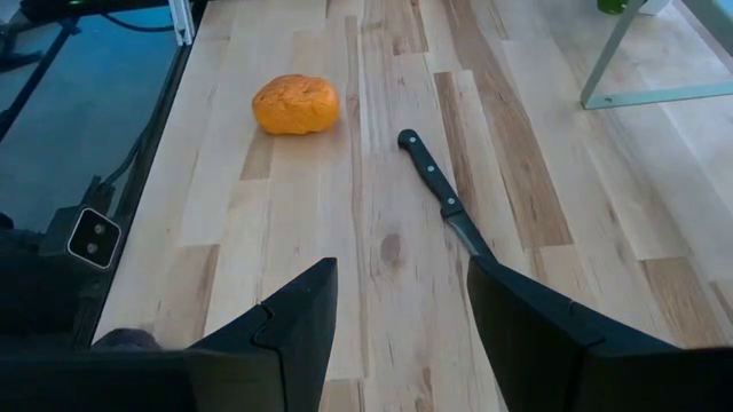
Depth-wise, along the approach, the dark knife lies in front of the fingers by 20.6 centimetres.
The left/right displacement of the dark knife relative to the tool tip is 5.9 centimetres right.
